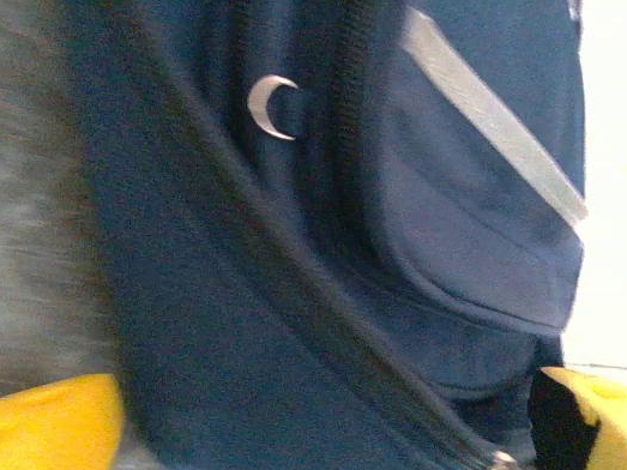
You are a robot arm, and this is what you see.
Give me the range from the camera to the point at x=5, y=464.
6.5 cm
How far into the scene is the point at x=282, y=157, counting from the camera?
10.7 cm
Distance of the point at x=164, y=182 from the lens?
9.1 cm
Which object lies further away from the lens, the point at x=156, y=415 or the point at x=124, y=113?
The point at x=156, y=415
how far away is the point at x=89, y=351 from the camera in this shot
10.8 cm
